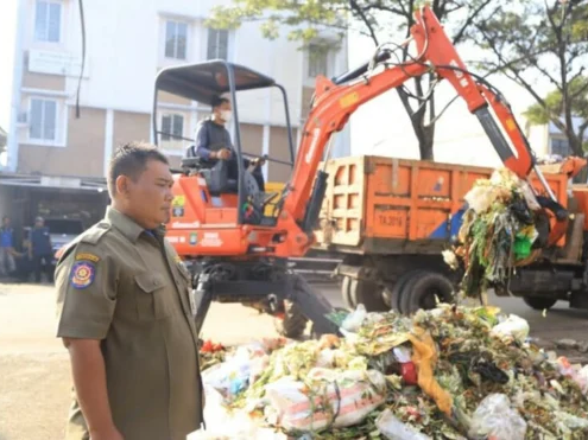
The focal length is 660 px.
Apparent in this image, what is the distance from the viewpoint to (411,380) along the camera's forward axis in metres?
4.56

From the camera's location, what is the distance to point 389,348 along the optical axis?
15.3ft

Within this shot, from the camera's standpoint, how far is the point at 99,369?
203cm

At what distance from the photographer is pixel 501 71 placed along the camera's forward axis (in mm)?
15112

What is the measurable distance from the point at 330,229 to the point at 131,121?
11064mm

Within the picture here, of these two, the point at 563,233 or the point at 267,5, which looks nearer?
the point at 563,233

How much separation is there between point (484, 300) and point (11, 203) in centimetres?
1483

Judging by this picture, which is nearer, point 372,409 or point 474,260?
point 372,409

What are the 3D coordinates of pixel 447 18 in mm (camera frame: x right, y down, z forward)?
(3375, -4448, 14348)

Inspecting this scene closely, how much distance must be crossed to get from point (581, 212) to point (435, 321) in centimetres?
633

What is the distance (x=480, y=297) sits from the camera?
21.1 feet

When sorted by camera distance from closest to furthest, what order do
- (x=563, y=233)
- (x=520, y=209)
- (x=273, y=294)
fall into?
(x=520, y=209) → (x=273, y=294) → (x=563, y=233)

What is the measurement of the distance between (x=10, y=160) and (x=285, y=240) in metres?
13.1

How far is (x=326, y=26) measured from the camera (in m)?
15.7

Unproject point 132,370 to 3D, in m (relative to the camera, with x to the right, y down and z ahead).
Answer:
(-0.52, 0.49, 2.13)

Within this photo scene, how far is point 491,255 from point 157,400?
4.45 metres

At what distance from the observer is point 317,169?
7.75 meters

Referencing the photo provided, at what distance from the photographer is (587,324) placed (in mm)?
10571

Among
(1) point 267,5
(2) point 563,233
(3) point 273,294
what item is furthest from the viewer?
(1) point 267,5

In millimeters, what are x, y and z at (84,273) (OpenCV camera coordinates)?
(-639, 164, 2030)

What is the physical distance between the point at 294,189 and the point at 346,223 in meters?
1.99

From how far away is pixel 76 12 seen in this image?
18.5 m

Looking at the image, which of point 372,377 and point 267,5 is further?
point 267,5
